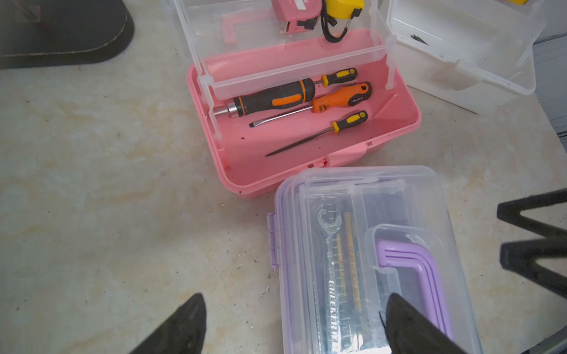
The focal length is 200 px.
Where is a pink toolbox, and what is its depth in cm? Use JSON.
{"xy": [245, 165], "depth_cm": 27.4}
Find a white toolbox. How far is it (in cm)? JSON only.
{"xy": [460, 76], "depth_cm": 30.5}
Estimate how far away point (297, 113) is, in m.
0.31
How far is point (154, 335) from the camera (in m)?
0.07
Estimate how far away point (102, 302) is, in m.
0.21
